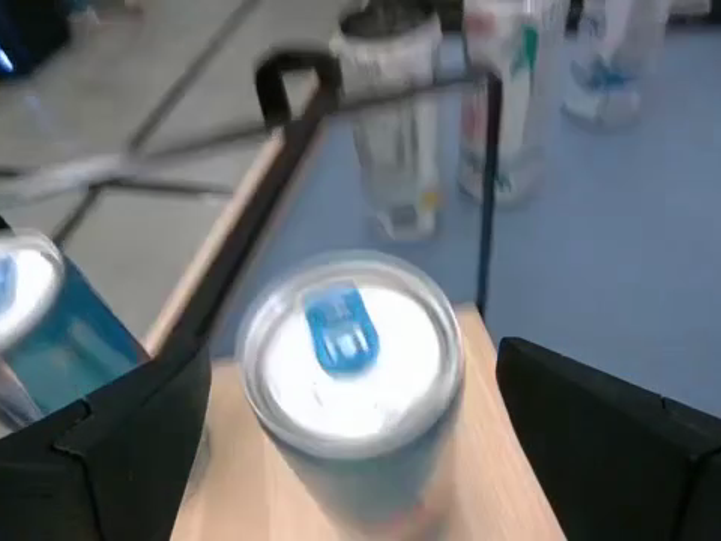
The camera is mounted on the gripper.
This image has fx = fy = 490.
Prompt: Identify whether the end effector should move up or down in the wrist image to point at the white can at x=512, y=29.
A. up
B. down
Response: A. up

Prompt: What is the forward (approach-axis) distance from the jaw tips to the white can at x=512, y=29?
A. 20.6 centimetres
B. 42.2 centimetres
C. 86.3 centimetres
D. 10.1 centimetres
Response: A. 20.6 centimetres

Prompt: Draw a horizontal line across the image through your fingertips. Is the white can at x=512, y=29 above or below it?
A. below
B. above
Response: B. above

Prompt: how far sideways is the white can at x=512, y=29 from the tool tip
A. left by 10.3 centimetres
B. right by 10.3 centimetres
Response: B. right by 10.3 centimetres

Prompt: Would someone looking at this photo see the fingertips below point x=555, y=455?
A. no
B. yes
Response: A. no

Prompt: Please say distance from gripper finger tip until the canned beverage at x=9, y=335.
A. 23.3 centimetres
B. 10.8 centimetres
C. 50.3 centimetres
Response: B. 10.8 centimetres

